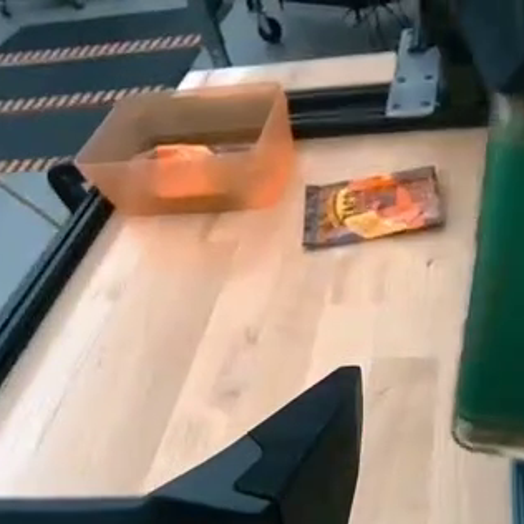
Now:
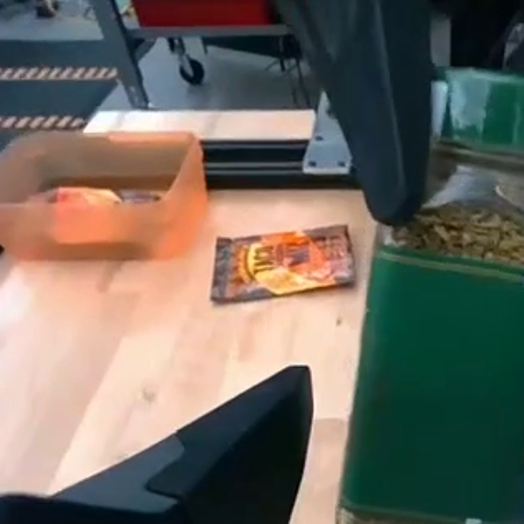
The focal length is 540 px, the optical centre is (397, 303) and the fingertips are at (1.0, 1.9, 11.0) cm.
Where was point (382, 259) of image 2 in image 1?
[499, 143]
